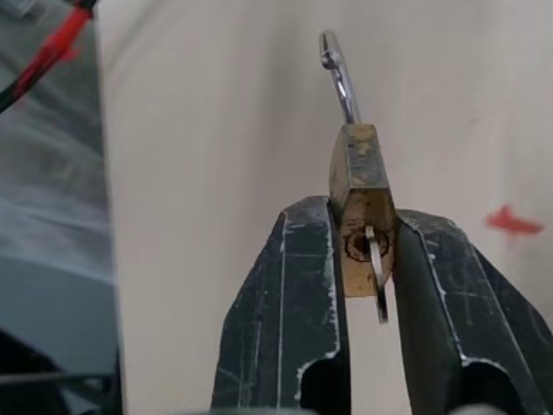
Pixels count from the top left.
[request] What's the range from the camera to the spot at pixel (400, 10)?
A) 0.34 m
B) 0.22 m
[reply] B)
[request] closer one? the spot at pixel (255, 162) / the spot at pixel (522, 248)
A) the spot at pixel (522, 248)
B) the spot at pixel (255, 162)
[reply] A)
[request] Give the 3D distance separating the spot at pixel (234, 133) and the spot at pixel (400, 10).
A) 0.18 m
B) 0.05 m
C) 0.09 m
[reply] C)
[request] Give me the range from the camera to the spot at pixel (495, 344).
A) 0.06 m
B) 0.09 m
C) 0.04 m
D) 0.03 m
[reply] A)
[request] Which sits closer to the camera, the spot at pixel (234, 133) or the spot at pixel (316, 340), in this frame?
A) the spot at pixel (316, 340)
B) the spot at pixel (234, 133)
[reply] A)
[request] How far away does the spot at pixel (253, 275) sit from the point where this was shot?
A) 0.33 m
B) 0.16 m
C) 0.04 m
D) 0.07 m
[reply] D)
